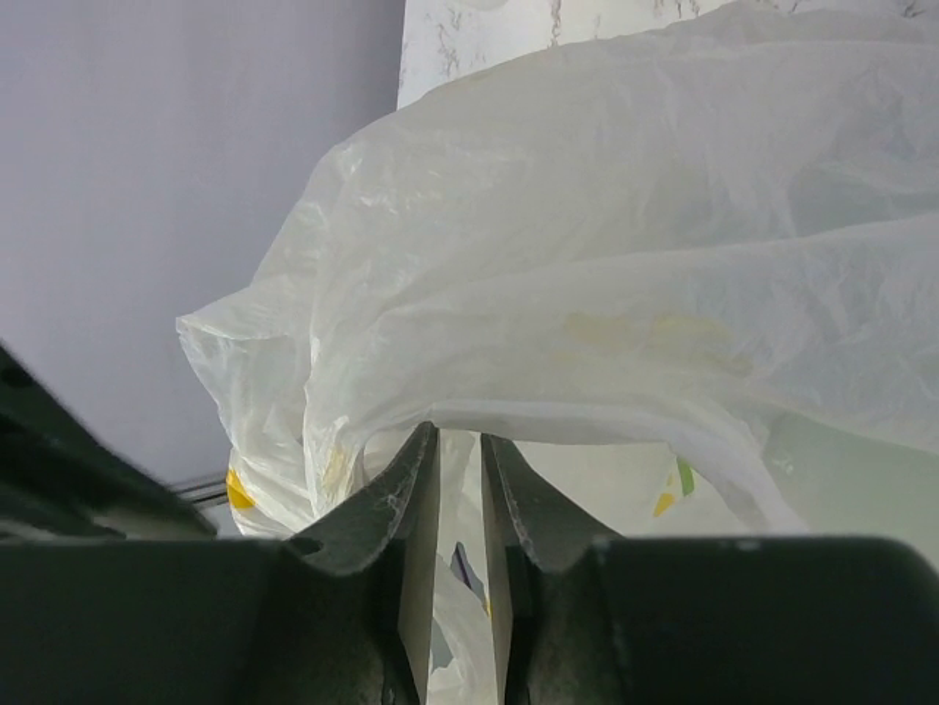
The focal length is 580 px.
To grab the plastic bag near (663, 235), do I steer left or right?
Right
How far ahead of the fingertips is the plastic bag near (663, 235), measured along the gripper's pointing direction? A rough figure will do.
11 cm
